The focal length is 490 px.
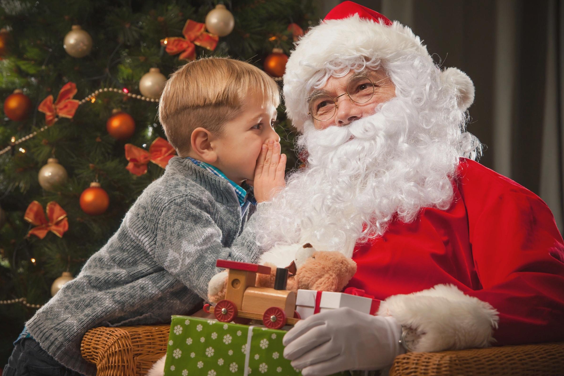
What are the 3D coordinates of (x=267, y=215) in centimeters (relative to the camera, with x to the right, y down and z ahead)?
(-5, 10, 172)

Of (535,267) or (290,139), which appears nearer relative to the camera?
(535,267)

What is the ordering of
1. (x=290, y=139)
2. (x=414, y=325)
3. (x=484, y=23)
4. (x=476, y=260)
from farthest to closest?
(x=484, y=23) → (x=290, y=139) → (x=476, y=260) → (x=414, y=325)

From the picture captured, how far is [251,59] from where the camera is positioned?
272 cm

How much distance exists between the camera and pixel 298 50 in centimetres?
201

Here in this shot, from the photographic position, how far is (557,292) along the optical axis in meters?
1.29

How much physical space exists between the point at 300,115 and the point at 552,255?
3.48ft

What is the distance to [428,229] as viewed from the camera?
1532 mm

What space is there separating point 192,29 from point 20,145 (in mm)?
1288

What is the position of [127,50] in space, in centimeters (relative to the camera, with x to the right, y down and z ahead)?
(-86, -77, 277)

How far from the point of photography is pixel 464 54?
372cm

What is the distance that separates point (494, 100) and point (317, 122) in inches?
90.9

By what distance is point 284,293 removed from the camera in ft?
3.75

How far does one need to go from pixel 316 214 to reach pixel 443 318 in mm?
656

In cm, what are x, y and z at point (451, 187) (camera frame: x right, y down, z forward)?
(55, 0, 160)

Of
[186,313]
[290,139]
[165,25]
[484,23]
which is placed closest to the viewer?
[186,313]

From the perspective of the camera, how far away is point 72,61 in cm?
280

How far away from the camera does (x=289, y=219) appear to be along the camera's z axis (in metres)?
1.76

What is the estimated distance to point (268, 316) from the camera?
3.67 feet

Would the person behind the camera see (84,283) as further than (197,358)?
Yes

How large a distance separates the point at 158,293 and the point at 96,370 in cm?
35

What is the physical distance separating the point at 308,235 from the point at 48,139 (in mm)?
1699

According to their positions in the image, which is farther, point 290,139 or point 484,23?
point 484,23
